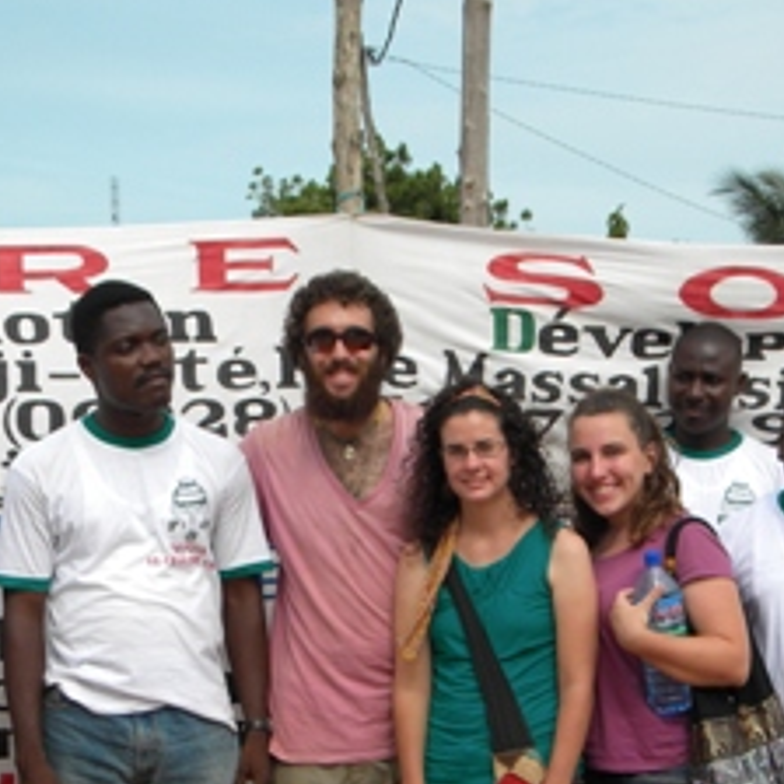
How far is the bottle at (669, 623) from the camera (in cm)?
382.0
